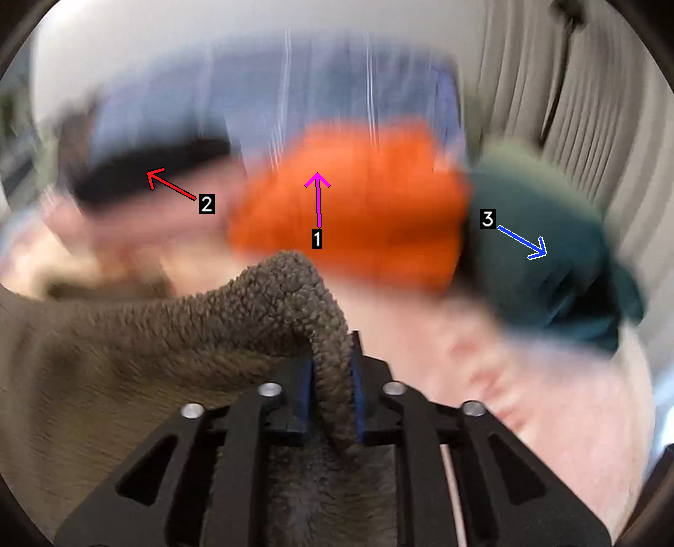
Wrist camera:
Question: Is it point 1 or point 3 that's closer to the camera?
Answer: Point 3.

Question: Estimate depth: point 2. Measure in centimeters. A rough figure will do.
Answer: 24 cm.

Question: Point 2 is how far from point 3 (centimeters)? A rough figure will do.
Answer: 40 cm.

